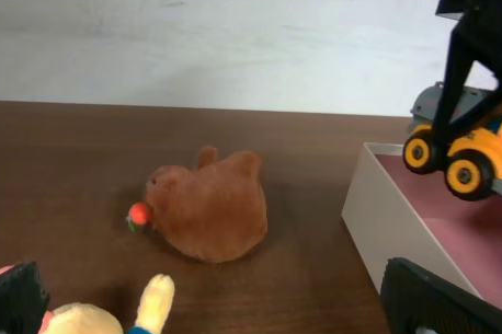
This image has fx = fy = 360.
Work out how far the brown plush toy @ (x=205, y=208) is from the camera's viewpoint. Answer in cm. Use a full sentence.
Answer: Measured from the camera, the brown plush toy @ (x=205, y=208) is 29.7cm away.
Work out how far the yellow plush toy @ (x=82, y=327) is from the camera's viewpoint. Answer in cm. Use a full sentence.
Answer: Measured from the camera, the yellow plush toy @ (x=82, y=327) is 19.8cm away.
What's the sideways correction so the jaws line up with the yellow plush toy @ (x=82, y=327) (cm)? Use a full sentence.
Answer: With respect to the gripper tips, the lateral displacement of the yellow plush toy @ (x=82, y=327) is 7.4cm to the left.
